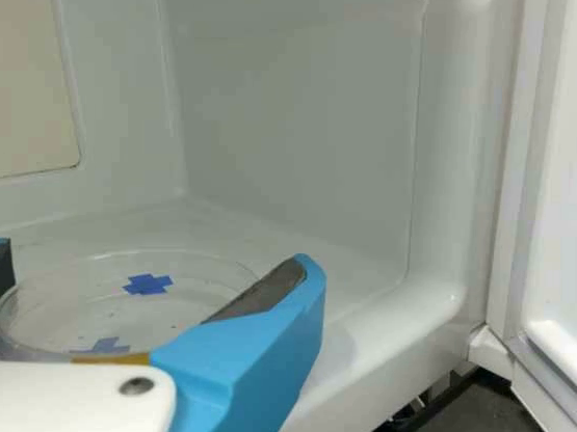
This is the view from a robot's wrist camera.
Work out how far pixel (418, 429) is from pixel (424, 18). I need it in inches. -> A string stretched from pixel (418, 429) to pixel (424, 18) would measure 6.9 inches.
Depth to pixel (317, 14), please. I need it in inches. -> The distance between the lens and pixel (317, 14) is 9.6 inches.
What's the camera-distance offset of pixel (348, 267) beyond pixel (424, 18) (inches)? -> Measured from the camera, pixel (348, 267) sits behind pixel (424, 18) by 2.0 inches.
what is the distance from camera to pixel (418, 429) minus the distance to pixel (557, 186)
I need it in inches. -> In this image, pixel (418, 429) is behind pixel (557, 186) by roughly 1.5 inches.
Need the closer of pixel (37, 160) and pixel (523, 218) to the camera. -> Between pixel (523, 218) and pixel (37, 160), the nearer to the camera turns out to be pixel (523, 218).
